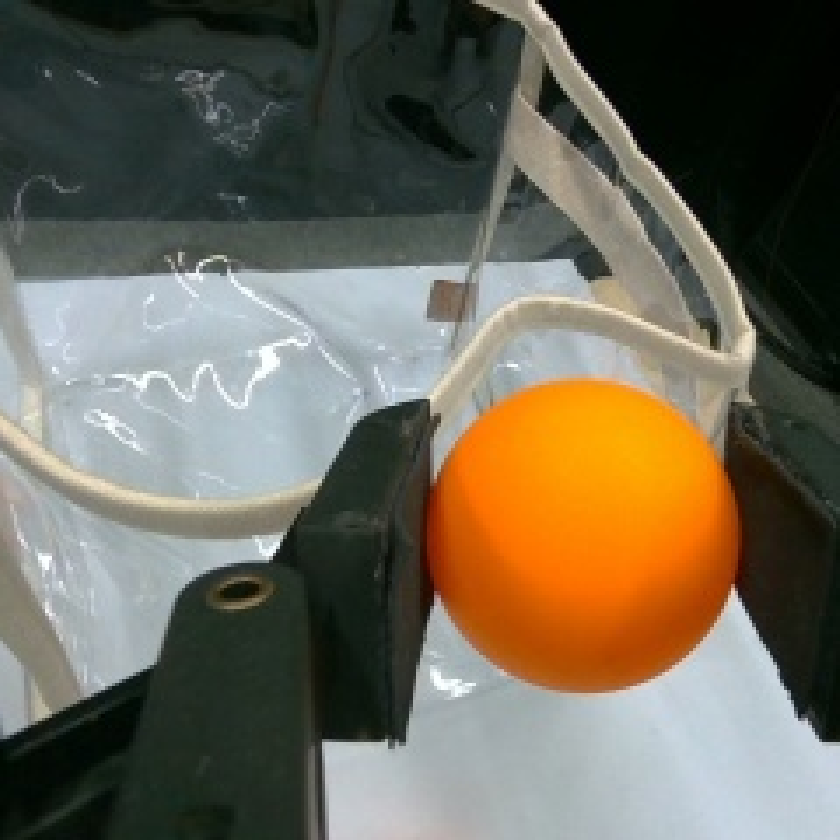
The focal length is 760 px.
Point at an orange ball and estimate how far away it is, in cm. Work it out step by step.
Position in the image: (582, 526)
Endpoints: (582, 383), (582, 691)
Size in the image = 691 - 383 = 308 px
Real size ≈ 3.6 cm
Depth = focal length · real size / size in the image = 760 · 3.6 / 308 = 8.9 cm
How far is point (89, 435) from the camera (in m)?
0.360
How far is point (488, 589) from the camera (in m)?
0.084
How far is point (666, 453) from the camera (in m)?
0.087
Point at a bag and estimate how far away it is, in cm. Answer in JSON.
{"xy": [201, 225], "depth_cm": 39.9}
